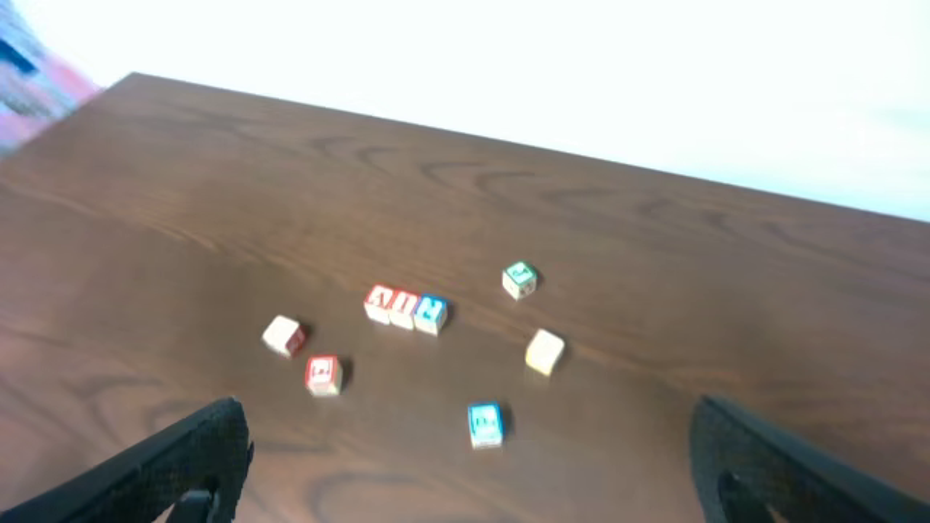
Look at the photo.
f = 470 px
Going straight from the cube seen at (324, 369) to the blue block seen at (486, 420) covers 178 millimeters.
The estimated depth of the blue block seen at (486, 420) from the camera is 460 millimeters.
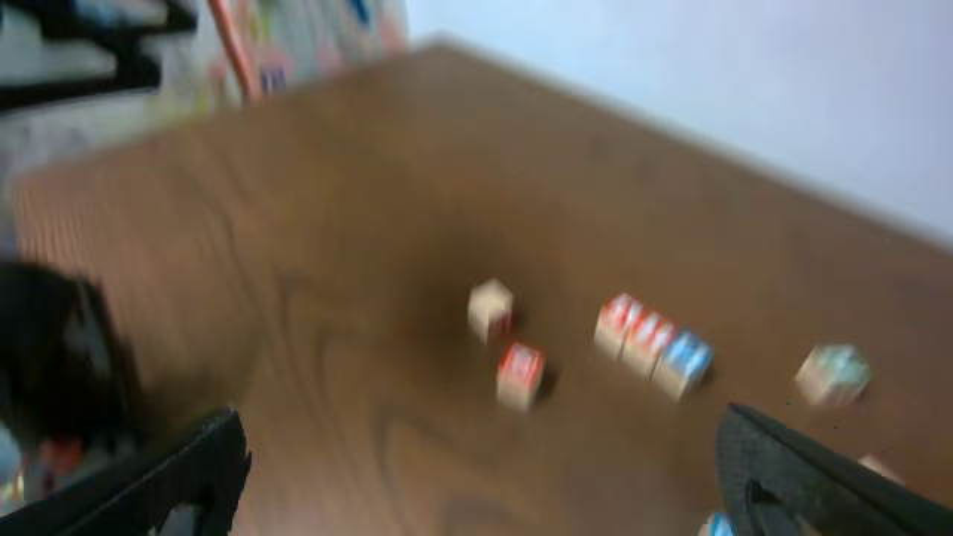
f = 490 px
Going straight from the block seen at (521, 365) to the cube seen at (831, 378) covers 239 millimeters.
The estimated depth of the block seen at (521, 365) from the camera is 391 millimeters.
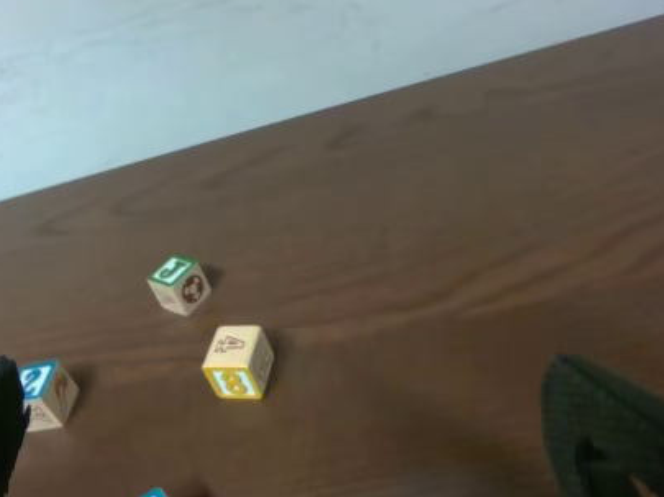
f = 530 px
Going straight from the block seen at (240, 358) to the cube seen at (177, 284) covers 97 millimeters.
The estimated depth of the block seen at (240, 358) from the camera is 301 millimeters.
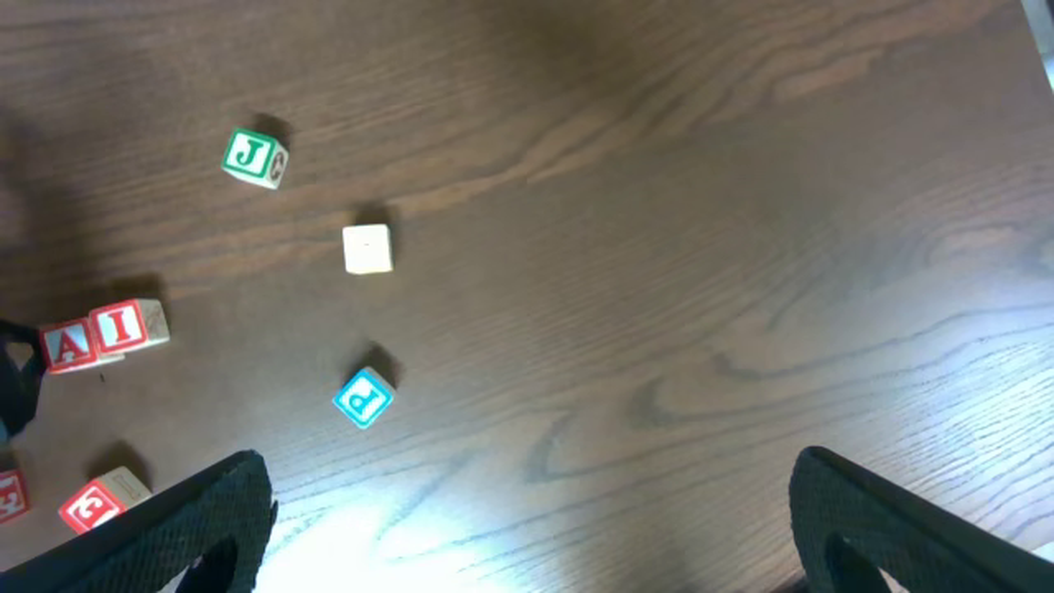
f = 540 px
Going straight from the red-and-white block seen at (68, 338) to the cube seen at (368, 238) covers 200 millimeters.
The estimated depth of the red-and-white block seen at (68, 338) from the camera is 341 millimeters.
